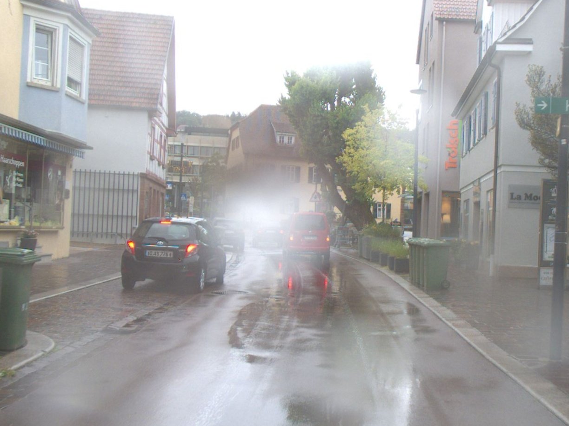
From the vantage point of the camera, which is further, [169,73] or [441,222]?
[169,73]

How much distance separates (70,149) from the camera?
71.2ft

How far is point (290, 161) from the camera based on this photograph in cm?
7675

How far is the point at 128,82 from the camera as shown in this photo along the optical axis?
3487cm

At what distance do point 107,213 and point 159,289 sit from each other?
61.3 ft

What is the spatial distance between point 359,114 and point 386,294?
861 inches

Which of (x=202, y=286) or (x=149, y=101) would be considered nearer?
(x=202, y=286)

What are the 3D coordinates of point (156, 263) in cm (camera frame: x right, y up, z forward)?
(-259, -98, 1555)

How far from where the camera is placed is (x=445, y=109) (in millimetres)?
37848

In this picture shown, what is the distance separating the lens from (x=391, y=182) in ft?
96.9

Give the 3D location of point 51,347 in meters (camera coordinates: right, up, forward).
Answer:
(-2.60, -1.44, 8.69)

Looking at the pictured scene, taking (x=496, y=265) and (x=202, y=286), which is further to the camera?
(x=496, y=265)

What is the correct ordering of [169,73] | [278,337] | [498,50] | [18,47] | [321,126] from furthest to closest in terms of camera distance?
1. [169,73]
2. [321,126]
3. [498,50]
4. [18,47]
5. [278,337]

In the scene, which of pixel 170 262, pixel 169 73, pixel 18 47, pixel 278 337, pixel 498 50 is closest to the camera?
pixel 278 337

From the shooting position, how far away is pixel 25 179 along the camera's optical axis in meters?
23.1

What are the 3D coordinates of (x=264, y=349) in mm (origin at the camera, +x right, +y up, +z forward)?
(-235, -1577, 9149)

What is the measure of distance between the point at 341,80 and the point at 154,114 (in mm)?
10616

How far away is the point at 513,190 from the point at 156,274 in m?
10.7

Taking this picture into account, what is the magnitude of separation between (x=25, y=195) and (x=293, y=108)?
19881 mm

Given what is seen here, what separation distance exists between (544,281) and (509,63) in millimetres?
6451

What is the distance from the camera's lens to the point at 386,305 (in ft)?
45.2

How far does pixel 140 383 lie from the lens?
6.85 meters

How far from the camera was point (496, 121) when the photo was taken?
2258 cm
